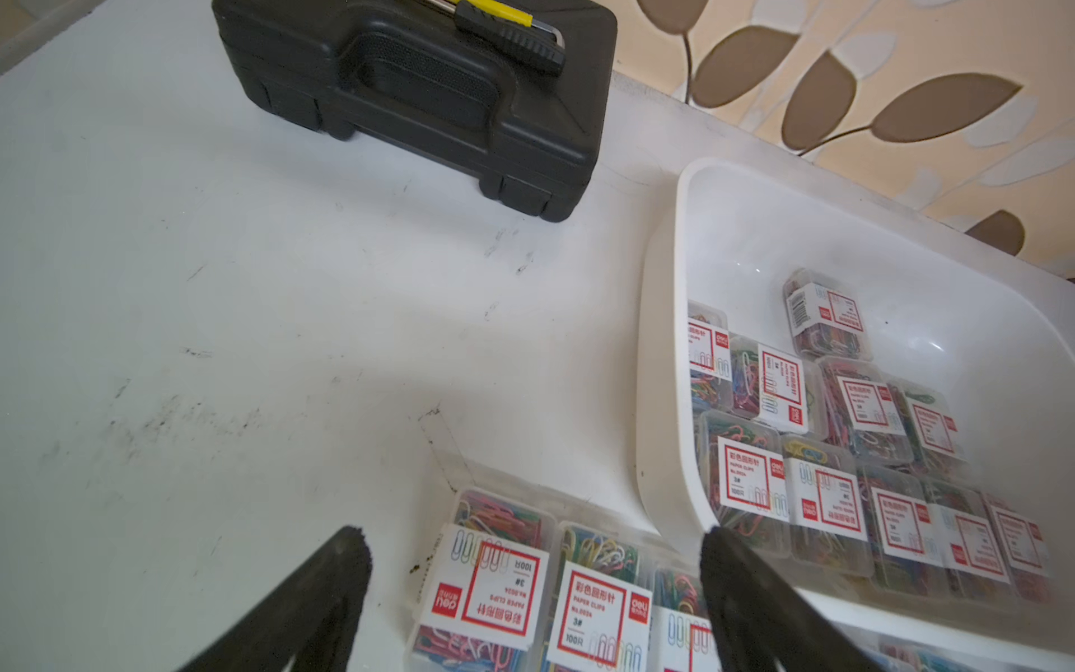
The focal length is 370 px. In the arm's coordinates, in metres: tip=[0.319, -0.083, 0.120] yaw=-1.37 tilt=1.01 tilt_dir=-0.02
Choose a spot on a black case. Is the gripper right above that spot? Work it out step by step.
Black case: pixel (371, 66)
Going straight down, the gripper lands at: (475, 550)
Error right in the image ≈ -0.091 m
Error up in the image ≈ 0.257 m
Image right, in the arm's axes = (cos(yaw), sin(yaw)) = (cos(-1.37), sin(-1.37)) = (0.199, -0.980)
Image up, in the arm's axes = (-sin(yaw), cos(yaw)) = (0.980, 0.199)
Move = error right × image right + error up × image up = -0.091 × (0.199, -0.980) + 0.257 × (0.980, 0.199) = (0.234, 0.140) m
Goal = tip + move = (0.319, -0.083) + (0.234, 0.140) = (0.553, 0.057) m
Distance to move = √(0.234² + 0.140²) = 0.273 m
Lined up (within 0.02 m)? 0.273 ≥ 0.02, so no
